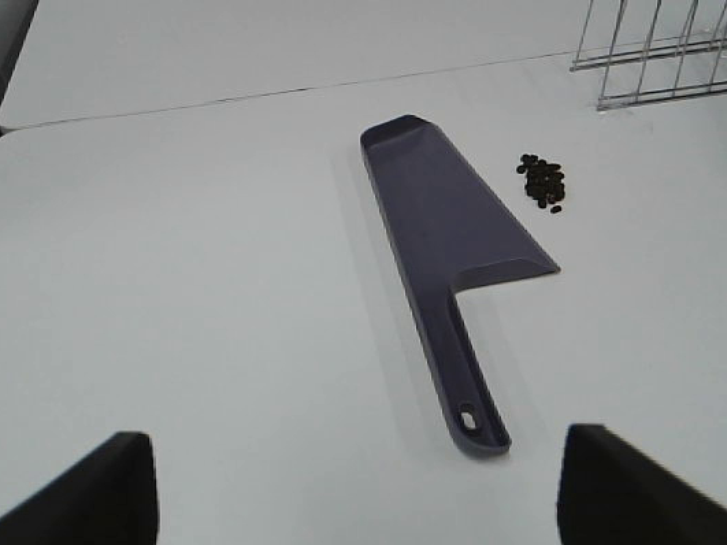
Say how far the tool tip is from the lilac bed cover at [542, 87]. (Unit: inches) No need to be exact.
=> not in view
In this image, how far are the gripper's fingertips from the dustpan at [447, 226] in inches? No need to be exact.
=> 17
